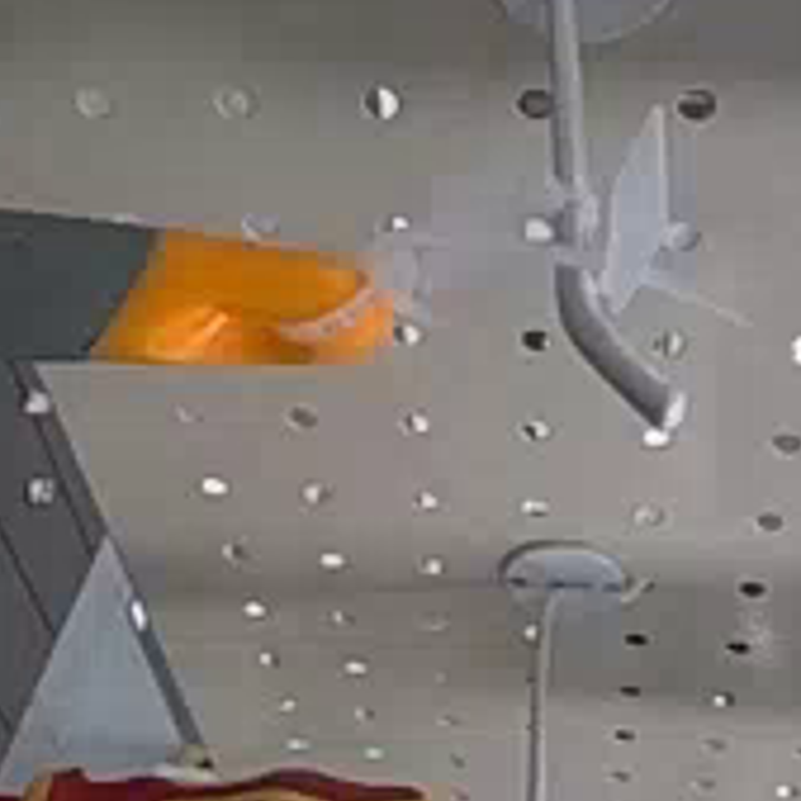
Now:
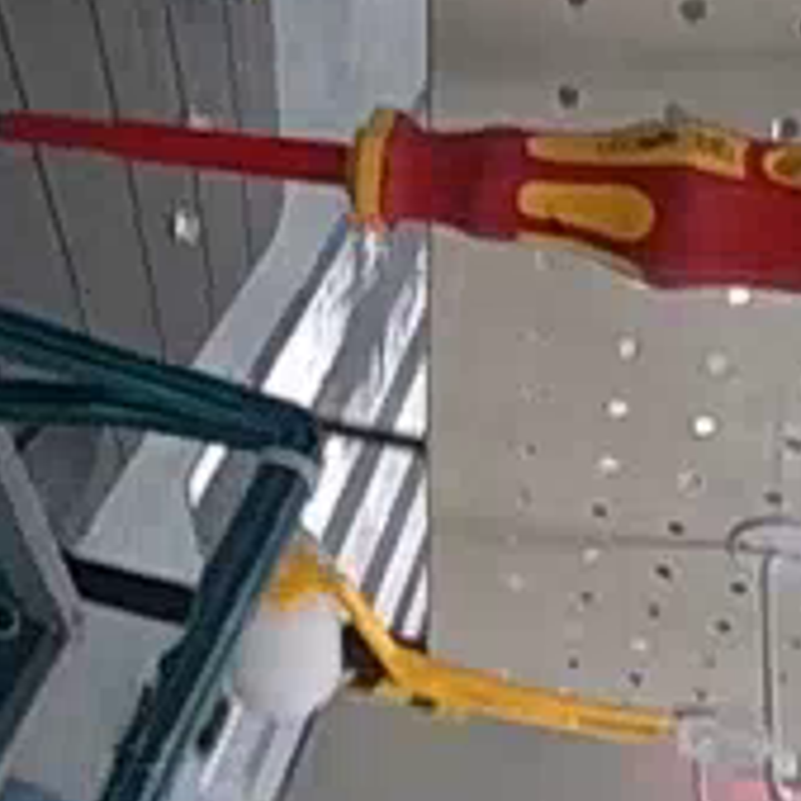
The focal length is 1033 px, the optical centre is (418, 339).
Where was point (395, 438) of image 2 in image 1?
hidden
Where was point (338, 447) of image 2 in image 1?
hidden
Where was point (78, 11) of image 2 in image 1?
out of view
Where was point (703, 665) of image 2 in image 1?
out of view
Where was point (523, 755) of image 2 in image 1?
out of view
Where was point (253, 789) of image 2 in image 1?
out of view
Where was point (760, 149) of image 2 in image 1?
out of view
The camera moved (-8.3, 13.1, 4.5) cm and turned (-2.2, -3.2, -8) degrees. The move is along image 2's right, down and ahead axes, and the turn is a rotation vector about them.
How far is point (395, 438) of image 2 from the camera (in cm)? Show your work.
In image 1: hidden, so can't triangulate
Depth by eye ≈ 300.6 cm
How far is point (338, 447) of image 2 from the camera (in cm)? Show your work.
In image 1: hidden, so can't triangulate
Depth by eye ≈ 297.7 cm
